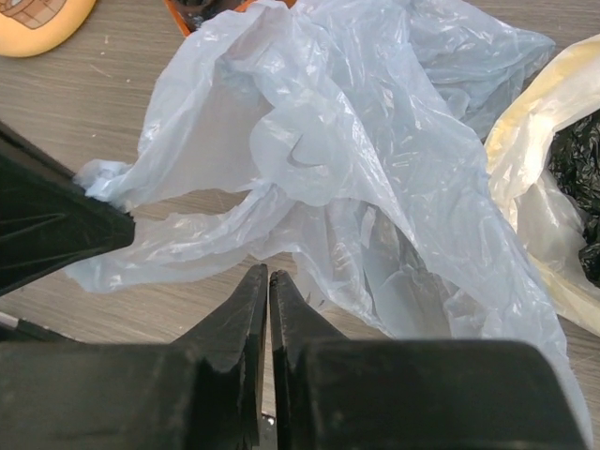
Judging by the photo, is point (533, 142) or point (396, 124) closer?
point (396, 124)

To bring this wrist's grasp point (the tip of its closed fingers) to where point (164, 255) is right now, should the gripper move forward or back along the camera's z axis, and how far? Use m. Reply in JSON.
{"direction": "forward", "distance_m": 0.055}

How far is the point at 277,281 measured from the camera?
0.128 m

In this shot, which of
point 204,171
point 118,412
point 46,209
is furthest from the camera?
point 204,171

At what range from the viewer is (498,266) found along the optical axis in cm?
21.6

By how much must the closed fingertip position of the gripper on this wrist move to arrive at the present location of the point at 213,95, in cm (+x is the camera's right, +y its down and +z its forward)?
(-2.6, -7.7, 2.8)

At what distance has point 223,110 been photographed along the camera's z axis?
0.612ft

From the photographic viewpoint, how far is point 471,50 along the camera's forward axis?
12.67 inches

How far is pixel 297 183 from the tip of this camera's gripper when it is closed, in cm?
7.1

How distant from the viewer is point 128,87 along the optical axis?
44.6 cm

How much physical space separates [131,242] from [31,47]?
1.359ft

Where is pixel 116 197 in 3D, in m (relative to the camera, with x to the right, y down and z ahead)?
(-0.079, -0.012, 0.171)

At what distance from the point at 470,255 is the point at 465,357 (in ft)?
0.651

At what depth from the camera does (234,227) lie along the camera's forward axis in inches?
8.34

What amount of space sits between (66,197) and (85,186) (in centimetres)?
1.3

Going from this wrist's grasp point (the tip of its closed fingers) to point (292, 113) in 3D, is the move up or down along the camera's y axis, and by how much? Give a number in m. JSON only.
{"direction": "up", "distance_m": 0.071}

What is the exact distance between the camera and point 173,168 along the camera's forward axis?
0.589 ft

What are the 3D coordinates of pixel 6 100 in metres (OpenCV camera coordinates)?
(-0.368, -0.156, 0.483)

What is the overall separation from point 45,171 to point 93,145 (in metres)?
0.335

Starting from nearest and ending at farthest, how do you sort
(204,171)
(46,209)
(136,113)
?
(46,209), (204,171), (136,113)

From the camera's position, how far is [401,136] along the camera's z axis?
9.12 inches

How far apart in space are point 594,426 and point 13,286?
381 millimetres

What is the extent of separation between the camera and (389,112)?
0.768 feet

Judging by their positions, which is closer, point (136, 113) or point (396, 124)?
point (396, 124)

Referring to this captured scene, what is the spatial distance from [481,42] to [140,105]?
0.338 meters

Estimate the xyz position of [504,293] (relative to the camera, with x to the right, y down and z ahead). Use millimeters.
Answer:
(107, 36, 217)

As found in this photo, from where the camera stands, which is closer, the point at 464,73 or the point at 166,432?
the point at 166,432
